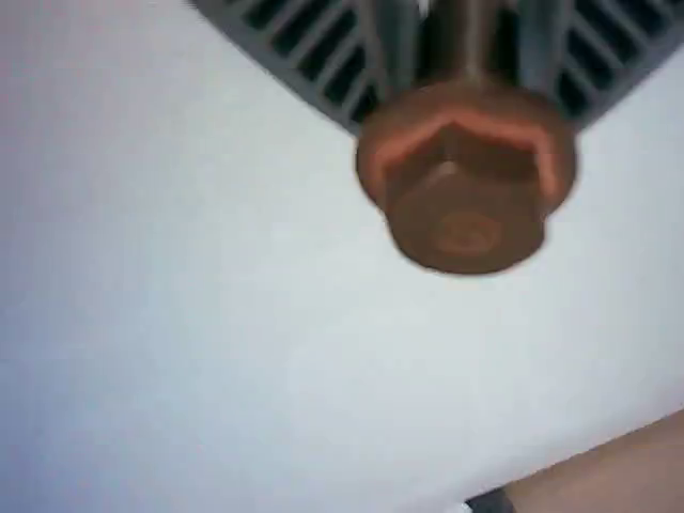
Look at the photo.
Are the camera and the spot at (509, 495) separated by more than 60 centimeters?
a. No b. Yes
a
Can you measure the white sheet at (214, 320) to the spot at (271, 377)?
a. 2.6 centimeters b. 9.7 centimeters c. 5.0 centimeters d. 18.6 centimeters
c
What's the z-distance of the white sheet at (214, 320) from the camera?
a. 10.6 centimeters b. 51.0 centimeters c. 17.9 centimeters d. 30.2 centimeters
d
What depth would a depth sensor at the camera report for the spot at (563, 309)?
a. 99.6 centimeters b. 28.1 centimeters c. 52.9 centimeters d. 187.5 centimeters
b
